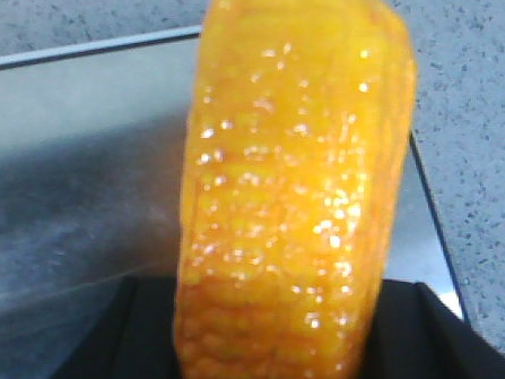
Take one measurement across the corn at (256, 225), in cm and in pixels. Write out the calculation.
True size ≈ 3.7 cm
Opposite edges: (180, 214), (389, 244)
Size in the image = √((389 − 180)² + (244 − 214)²) = 211 px
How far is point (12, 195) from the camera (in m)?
0.131
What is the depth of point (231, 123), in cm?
8.7
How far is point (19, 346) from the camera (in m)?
0.127
